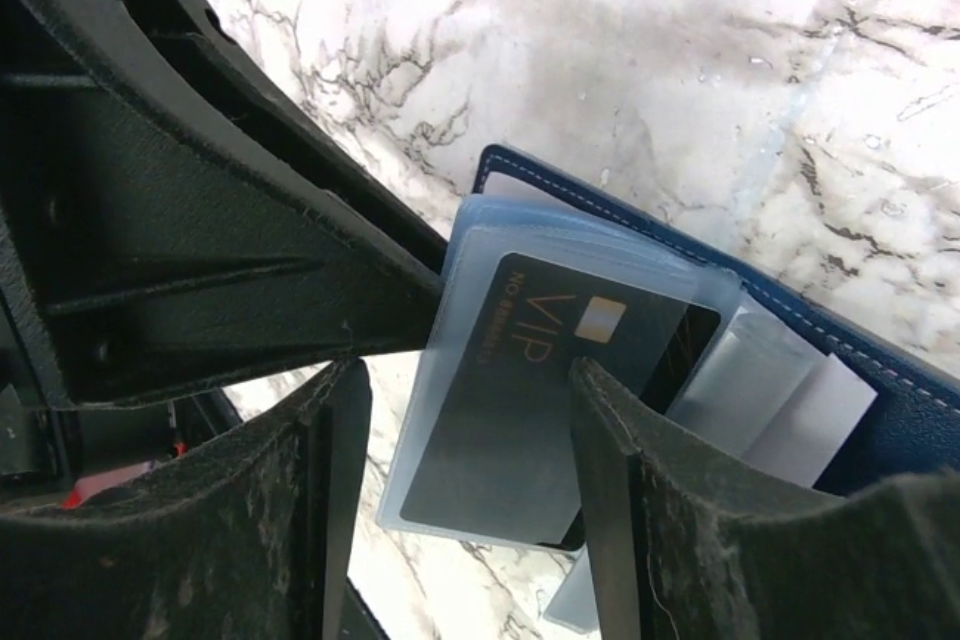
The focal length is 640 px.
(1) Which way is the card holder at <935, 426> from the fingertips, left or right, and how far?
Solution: right: 8.9 cm
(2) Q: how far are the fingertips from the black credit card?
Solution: approximately 3.2 cm
